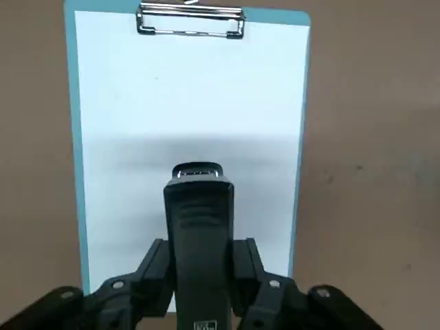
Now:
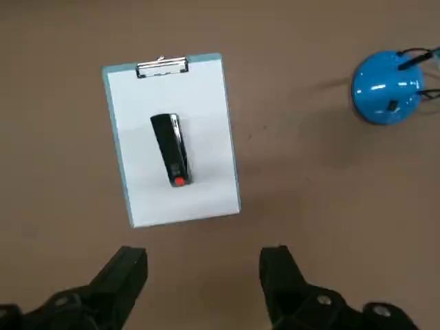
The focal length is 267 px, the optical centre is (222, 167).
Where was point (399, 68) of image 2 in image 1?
out of view
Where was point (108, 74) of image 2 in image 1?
[76, 12]
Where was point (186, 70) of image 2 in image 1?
[239, 34]
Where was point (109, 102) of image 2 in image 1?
[71, 71]
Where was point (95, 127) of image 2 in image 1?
[36, 118]
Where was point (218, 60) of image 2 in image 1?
[305, 27]
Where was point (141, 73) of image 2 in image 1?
[146, 24]
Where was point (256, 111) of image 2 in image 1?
[351, 136]
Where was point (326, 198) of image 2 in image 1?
[430, 299]
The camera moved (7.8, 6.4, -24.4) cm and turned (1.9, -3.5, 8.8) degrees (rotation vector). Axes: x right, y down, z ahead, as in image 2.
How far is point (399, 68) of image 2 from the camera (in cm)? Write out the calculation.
Match in image 1: out of view, so can't triangulate
Estimated depth ~ 48.9 cm
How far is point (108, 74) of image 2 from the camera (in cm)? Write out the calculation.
Match in image 1: (76, 12)
Lens distortion: small
With the camera's turn undone = (76, 12) rotated by (-1.9, 3.5, -8.8) degrees = (79, 50)
Disparity in x = 79 - 108 = -29 px
Pixels from centre = 79 - 222 = -143 px
Depth = (focal length * move right - pixels from centre * move ahead) / disparity = (267 * 7.8 - (-143) * (-24.4)) / (-29) = (2082.6 - 3489.2) / (-29) = -1406.6 / (-29) = 48.5 cm
